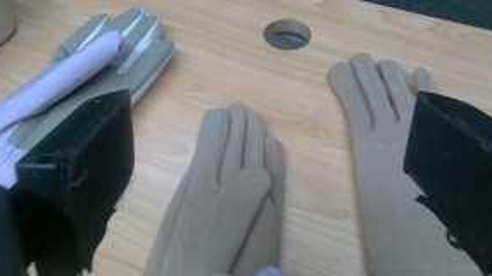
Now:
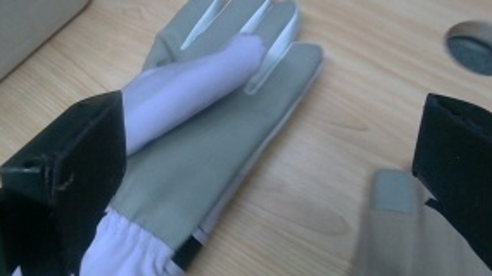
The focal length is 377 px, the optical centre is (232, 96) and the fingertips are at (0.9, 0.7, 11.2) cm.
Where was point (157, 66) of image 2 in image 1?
[55, 61]
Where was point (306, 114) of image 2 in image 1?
[166, 87]
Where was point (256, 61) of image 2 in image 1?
[115, 47]
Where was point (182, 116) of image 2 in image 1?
[67, 86]
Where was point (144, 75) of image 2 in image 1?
[46, 67]
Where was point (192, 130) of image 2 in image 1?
[78, 97]
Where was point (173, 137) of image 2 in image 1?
[65, 103]
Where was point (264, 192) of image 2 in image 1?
[135, 136]
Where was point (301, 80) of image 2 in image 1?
[155, 62]
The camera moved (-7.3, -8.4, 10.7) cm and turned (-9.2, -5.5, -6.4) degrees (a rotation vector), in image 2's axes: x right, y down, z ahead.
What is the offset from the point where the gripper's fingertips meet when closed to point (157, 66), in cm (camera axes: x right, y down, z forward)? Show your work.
In image 1: (55, 61)
Lens distortion: small
Without the rotation = (55, 61) rotated by (9.2, 5.5, 6.4) degrees = (101, -16)
Disparity in y = -16 − 66 = -82 px
Pixels from centre = -16 − 96 = -112 px
Depth = (focal length × move down − pixels from centre × move ahead) ÷ disparity = (377 × (-8.4) − (-112) × 10.7) ÷ (-82) = (-3166.8 − (-1198.4)) ÷ (-82) = -1968.4 ÷ (-82) = 24.0 cm
Right of the camera = (x − centre x) × depth ÷ focal length = (157 − 232) × 24.0 ÷ 377 = -4.8 cm
Down from the camera = (y − centre y) × depth ÷ focal length = (66 − 96) × 24.0 ÷ 377 = -1.9 cm
From the fingertips = (right, down, depth) − fingertips = (-4.8, -1.9, 24.0) − (0.9, 0.7, 11.2) = (-5.7, -2.6, 12.8) cm
If I closed now, would that point be between the fingertips? no
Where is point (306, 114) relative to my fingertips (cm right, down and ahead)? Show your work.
In image 1: (166, 87)
Lens distortion: small
Without the rotation = (166, 87) rotated by (9.2, 5.5, 6.4) degrees = (207, 21)
Disparity in x = 207 − 306 = -99 px
Pixels from centre = 207 − 232 = -25 px
Depth = (focal length × move right − pixels from centre × move ahead) ÷ disparity = (377 × (-7.3) − (-25) × 10.7) ÷ (-99) = (-2752.1 − (-267.5)) ÷ (-99) = -2484.6 ÷ (-99) = 25.1 cm
Right of the camera = (x − centre x) × depth ÷ focal length = (306 − 232) × 25.1 ÷ 377 = 4.9 cm
Down from the camera = (y − centre y) × depth ÷ focal length = (114 − 96) × 25.1 ÷ 377 = 1.2 cm
From the fingertips = (right, down, depth) − fingertips = (4.9, 1.2, 25.1) − (0.9, 0.7, 11.2) = (4.0, 0.5, 13.9) cm
If I closed now, would that point be between the fingertips? no
